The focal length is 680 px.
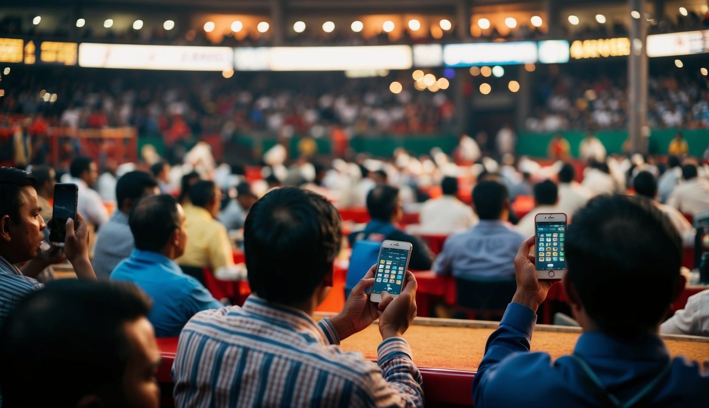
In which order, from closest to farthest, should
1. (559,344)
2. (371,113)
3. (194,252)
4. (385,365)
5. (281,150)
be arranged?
(385,365)
(559,344)
(194,252)
(281,150)
(371,113)

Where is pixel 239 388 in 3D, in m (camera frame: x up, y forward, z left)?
(-0.34, 1.24, 0.21)

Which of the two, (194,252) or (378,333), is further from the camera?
(194,252)

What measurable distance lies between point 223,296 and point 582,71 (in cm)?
1694

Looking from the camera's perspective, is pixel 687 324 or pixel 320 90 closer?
pixel 687 324

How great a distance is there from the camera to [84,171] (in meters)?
5.79

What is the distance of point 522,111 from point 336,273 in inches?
646

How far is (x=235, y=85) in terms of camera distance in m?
20.5

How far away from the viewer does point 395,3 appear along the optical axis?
786 inches

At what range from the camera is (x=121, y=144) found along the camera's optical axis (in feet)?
47.6

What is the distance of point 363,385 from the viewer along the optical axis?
119 cm

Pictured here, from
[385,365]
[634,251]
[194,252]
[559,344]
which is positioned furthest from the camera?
[194,252]

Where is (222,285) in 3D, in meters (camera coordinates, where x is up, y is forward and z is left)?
(-0.47, 3.96, 0.77)

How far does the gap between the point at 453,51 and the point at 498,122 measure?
516 cm

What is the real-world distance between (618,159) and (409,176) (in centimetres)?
426

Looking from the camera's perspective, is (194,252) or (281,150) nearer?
(194,252)

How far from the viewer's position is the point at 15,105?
5039 mm

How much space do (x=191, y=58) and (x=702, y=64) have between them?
12566mm

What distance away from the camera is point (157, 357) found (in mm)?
1100

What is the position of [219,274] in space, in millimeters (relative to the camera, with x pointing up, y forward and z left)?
(-409, 3934, 779)

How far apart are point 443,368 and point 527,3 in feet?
61.6

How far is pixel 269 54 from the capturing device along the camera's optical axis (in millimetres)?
16875

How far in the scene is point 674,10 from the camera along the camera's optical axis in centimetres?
1002
